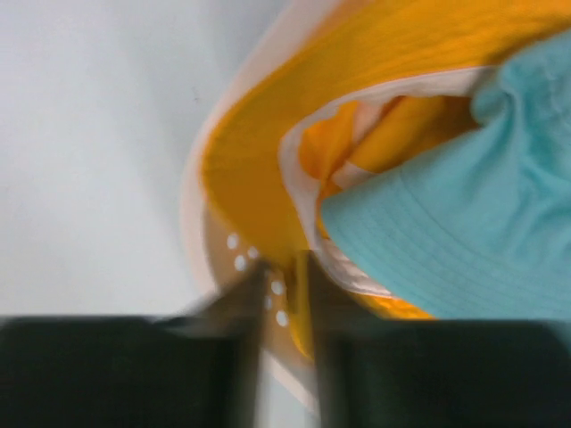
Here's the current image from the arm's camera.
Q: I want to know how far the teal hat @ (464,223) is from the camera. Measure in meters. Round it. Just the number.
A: 0.17
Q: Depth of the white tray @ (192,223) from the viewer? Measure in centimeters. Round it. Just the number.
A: 26
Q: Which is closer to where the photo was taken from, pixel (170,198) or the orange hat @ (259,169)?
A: orange hat @ (259,169)
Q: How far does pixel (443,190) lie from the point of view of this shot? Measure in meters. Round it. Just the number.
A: 0.16
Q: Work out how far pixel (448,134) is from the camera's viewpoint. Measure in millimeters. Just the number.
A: 168
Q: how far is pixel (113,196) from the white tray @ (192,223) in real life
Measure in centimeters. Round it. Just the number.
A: 6
